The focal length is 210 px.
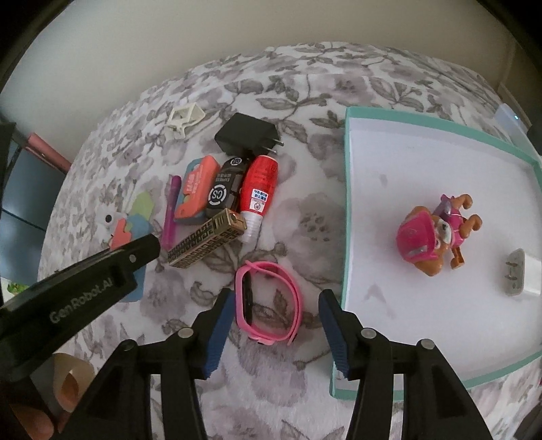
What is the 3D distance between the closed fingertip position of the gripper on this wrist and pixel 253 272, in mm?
42

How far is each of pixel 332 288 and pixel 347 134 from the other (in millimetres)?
123

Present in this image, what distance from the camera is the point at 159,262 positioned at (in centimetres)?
19.6

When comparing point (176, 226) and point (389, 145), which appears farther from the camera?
point (176, 226)

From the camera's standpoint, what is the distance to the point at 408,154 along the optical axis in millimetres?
155

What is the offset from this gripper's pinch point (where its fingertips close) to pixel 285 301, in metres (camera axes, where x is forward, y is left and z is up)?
(0.024, -0.007, -0.011)

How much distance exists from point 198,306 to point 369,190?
0.178m

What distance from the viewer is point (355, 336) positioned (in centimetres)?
7.5

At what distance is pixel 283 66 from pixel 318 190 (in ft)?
0.818

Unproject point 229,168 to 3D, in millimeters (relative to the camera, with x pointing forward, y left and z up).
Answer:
(184, 42, 65)

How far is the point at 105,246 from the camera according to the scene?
0.235 meters

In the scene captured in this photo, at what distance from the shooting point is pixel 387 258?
0.139m

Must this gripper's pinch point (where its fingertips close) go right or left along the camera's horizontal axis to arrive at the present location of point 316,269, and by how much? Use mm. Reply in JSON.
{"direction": "right", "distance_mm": 30}

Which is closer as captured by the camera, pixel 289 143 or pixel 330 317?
pixel 330 317

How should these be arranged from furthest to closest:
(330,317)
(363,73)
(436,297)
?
(363,73), (436,297), (330,317)

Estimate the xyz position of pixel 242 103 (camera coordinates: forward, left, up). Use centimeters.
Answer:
(23.8, 4.4, 18.3)

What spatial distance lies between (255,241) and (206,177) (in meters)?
0.080

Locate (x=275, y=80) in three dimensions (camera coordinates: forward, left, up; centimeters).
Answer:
(22.4, -0.1, 21.5)

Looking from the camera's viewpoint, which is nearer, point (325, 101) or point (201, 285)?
point (201, 285)

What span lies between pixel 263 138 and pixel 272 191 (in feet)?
0.176

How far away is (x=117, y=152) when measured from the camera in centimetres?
32.0

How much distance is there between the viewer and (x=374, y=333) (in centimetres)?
7.3

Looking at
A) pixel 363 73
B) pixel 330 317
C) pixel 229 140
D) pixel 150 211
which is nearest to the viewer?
pixel 330 317

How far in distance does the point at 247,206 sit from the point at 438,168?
0.599ft

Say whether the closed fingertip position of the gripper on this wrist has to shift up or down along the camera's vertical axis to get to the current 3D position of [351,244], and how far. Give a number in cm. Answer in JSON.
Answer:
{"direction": "up", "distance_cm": 3.2}

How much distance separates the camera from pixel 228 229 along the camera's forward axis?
148mm

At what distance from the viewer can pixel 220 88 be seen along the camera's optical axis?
0.248m
